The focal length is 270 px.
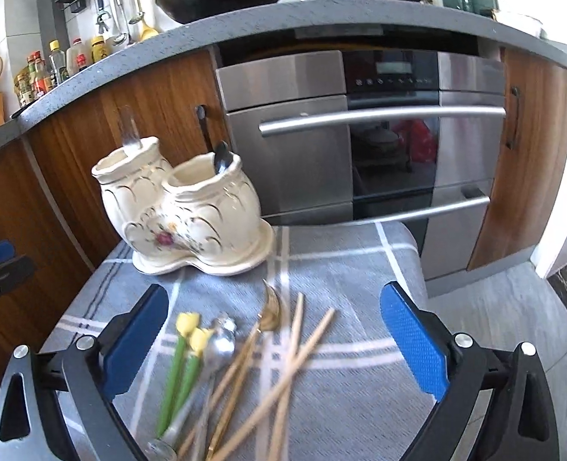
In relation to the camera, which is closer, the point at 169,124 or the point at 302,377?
the point at 302,377

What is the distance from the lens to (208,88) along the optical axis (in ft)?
1.206

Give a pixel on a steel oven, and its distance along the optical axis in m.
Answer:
(383, 134), 0.432 m

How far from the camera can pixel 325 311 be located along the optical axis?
23.6 centimetres

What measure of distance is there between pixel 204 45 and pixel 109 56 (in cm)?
16.5

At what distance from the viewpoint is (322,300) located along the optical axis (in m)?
0.246

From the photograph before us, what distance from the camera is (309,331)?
22.3 cm

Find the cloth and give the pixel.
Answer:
[344,267]

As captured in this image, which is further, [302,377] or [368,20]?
[368,20]

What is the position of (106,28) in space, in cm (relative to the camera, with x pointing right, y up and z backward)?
(-65.5, 74.2, -59.6)

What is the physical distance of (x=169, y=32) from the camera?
28.1 cm

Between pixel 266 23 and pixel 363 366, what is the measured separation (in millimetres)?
422

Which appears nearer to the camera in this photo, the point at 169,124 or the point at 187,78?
the point at 187,78

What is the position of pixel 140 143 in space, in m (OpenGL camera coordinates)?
(-0.168, 0.101, -0.267)

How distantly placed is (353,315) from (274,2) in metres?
0.706

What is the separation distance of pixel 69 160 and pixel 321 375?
58.3cm

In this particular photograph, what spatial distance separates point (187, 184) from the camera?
26.3cm

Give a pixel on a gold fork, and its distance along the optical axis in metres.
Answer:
(271, 310), 0.244 metres

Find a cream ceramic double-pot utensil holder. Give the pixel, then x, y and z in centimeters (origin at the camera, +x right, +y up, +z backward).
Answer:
[185,216], at (-9.0, 1.2, -23.2)

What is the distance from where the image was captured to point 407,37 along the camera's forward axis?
403mm

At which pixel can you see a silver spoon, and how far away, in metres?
(219, 345), 0.221 metres

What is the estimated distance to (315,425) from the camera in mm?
154
